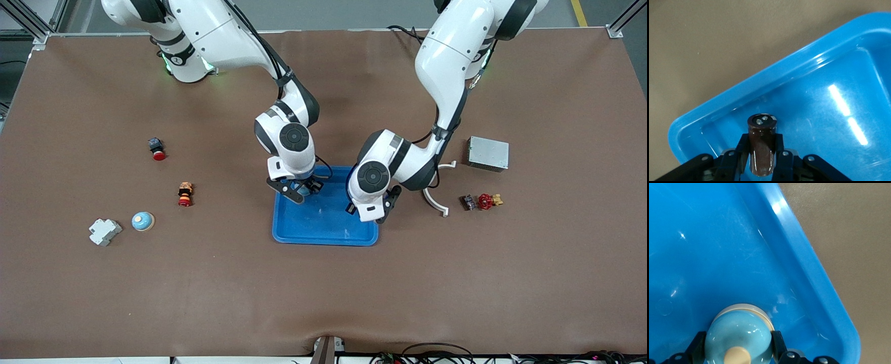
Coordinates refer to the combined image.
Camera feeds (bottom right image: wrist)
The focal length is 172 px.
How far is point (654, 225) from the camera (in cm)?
15.3
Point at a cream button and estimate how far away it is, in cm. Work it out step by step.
Location: (737, 361)
Opposite edges: (724, 360), (750, 360)
Size in the image = 750 - 724 = 26 px
Actual size ≈ 1.9 cm
Depth = focal length * actual size / size in the image = 172 * 1.9 / 26 = 12.6 cm
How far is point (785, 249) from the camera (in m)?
0.137
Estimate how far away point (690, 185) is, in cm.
15.0
